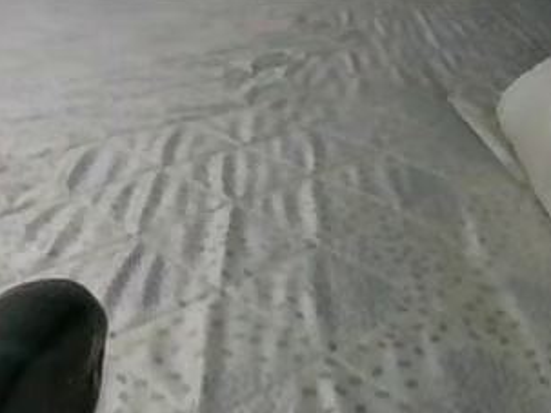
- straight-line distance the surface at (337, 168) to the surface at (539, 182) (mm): 185
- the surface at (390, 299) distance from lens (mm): 512
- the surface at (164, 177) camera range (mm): 685
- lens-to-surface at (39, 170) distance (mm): 697
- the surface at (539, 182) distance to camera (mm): 651
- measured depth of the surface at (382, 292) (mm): 522
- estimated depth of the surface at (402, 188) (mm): 680
